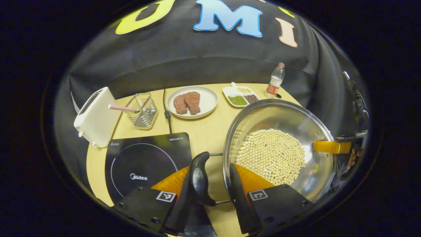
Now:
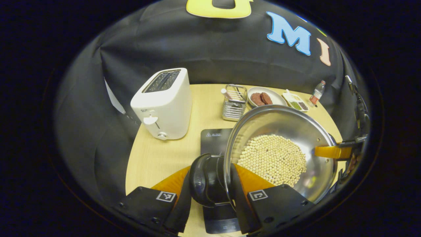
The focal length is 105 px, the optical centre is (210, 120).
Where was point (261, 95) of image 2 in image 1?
[186, 96]
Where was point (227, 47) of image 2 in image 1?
[146, 54]
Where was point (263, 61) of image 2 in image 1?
[189, 56]
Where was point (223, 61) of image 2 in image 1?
[147, 68]
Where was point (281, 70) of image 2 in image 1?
[218, 61]
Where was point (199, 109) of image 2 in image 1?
[123, 121]
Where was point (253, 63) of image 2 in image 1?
[177, 62]
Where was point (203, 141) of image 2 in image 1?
[108, 149]
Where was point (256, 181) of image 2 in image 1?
on the gripper
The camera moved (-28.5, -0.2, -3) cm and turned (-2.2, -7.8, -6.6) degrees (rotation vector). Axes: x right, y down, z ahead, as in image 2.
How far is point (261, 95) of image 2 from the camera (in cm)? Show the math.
Match in image 1: (186, 96)
Lens distortion: too large to triangulate
Depth by eye ~ 46.7 cm
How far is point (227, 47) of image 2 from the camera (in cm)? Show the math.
Match in image 1: (146, 54)
Lens distortion: too large to triangulate
Depth by eye ~ 37.6 cm
